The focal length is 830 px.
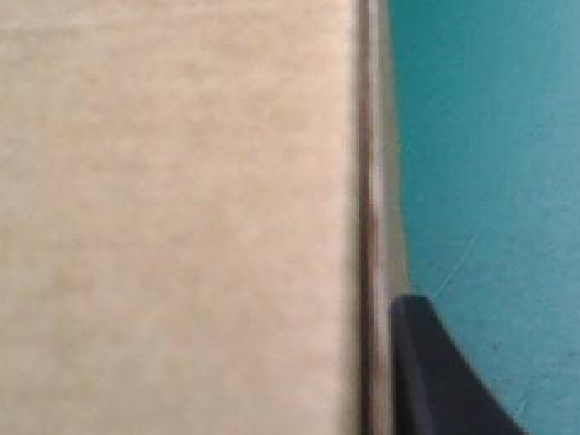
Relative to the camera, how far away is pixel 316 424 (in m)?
0.077

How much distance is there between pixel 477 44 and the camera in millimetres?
275

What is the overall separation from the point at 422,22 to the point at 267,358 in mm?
227

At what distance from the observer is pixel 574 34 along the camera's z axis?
0.265 meters

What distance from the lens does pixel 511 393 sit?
226 mm

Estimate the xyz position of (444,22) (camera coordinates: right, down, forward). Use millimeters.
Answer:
(54, -68, 284)

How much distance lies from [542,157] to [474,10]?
0.208 ft

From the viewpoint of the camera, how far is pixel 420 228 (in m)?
0.254

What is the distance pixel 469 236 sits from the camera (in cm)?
24.8

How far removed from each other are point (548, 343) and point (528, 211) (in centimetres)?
4.0

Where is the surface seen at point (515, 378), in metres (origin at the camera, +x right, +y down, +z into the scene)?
(0.061, 0.043, 0.227)

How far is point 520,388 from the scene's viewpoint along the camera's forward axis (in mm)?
225

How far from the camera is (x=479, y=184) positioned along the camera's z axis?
25.4cm

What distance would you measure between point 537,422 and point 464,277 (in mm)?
45

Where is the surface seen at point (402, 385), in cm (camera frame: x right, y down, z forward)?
(1.3, 1.9, 9.5)

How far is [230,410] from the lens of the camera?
79 millimetres
